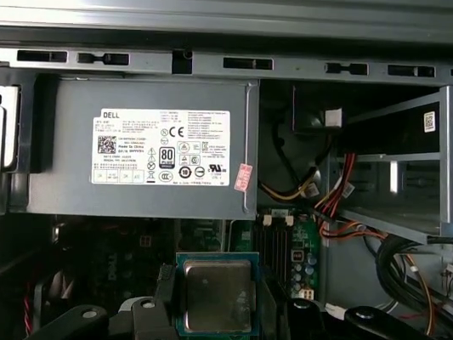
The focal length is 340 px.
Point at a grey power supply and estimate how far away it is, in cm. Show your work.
Location: (144, 145)
Edges: (53, 144), (256, 149)
Size in pixels = sqrt((256 - 53)^2 + (149 - 144)^2) = 203 px
Physical size ≈ 11.4 cm
Depth = focal length * physical size / size in pixels = 340 * 11.4 / 203 = 19.1 cm
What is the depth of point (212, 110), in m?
0.191
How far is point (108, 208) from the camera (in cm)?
18.8
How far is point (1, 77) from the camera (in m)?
0.178
